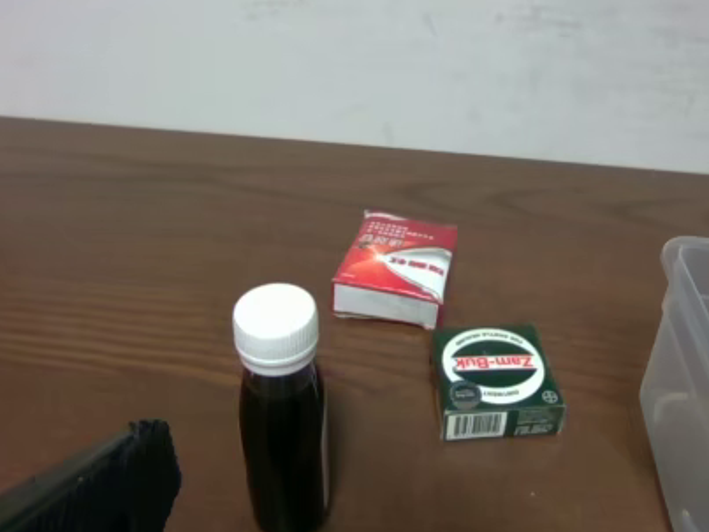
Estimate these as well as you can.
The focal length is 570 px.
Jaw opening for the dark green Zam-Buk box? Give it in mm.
about 61 mm

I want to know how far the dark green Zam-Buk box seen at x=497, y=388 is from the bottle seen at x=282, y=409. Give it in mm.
about 125 mm

